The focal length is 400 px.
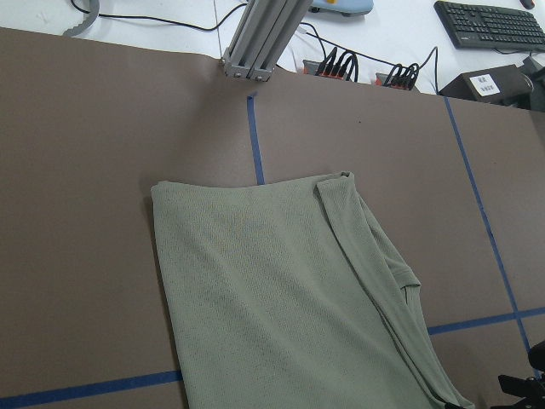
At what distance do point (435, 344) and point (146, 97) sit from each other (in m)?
0.494

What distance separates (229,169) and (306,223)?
0.122 metres

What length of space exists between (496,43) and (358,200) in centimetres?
80.5

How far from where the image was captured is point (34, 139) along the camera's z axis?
42.3 cm

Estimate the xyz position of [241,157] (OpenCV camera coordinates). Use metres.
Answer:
(-0.041, -0.065, 0.517)

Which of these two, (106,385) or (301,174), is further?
(301,174)

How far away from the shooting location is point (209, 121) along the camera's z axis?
1.699 ft

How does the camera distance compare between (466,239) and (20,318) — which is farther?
(466,239)

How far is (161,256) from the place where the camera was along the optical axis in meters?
0.428

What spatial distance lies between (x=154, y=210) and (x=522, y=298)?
0.574 metres

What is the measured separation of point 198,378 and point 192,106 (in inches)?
12.89

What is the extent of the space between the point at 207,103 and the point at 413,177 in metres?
0.339

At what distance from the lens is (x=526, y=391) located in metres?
0.463

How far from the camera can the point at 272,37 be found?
1.631ft

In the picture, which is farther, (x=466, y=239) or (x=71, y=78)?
(x=466, y=239)

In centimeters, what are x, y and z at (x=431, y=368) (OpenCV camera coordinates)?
(20.3, 20.7, 50.7)

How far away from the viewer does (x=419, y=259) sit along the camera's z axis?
571 millimetres

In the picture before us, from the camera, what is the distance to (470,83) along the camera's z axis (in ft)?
2.819

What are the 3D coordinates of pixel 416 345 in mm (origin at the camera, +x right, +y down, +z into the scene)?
(185, 179, 510)

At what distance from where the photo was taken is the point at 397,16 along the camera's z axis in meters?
0.959

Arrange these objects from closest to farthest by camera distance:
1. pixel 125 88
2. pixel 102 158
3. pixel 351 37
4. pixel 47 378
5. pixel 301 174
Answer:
1. pixel 47 378
2. pixel 102 158
3. pixel 125 88
4. pixel 301 174
5. pixel 351 37

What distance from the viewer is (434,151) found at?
2.205ft

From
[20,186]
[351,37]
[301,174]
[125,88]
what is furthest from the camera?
[351,37]
